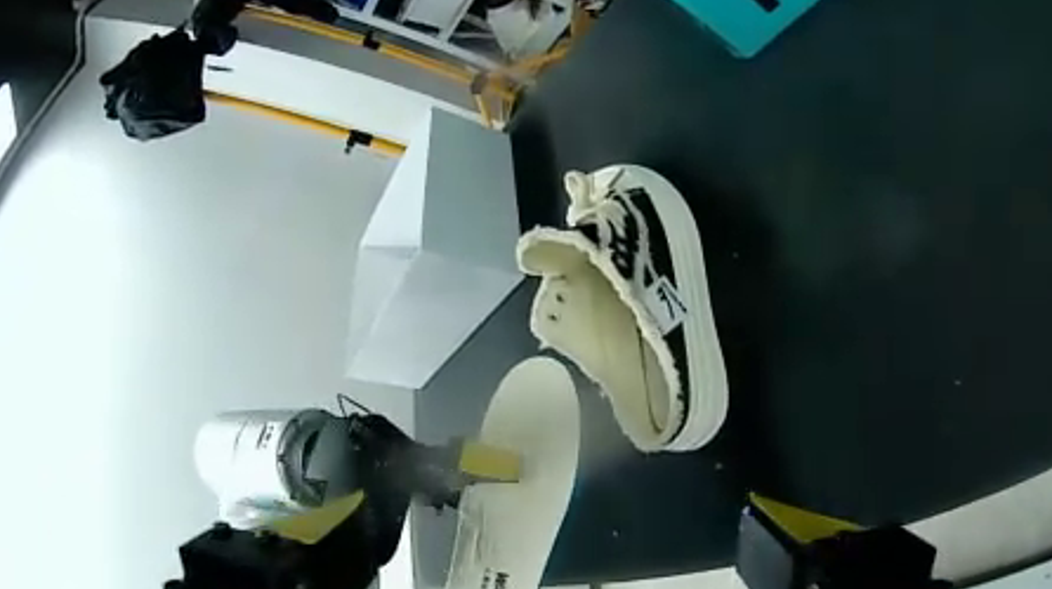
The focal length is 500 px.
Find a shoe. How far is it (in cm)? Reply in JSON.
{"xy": [621, 272], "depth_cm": 32.1}
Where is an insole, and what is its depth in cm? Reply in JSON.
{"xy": [505, 519], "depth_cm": 29.8}
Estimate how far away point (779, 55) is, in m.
0.34
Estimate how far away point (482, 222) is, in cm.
62.3
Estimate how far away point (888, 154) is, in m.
0.26
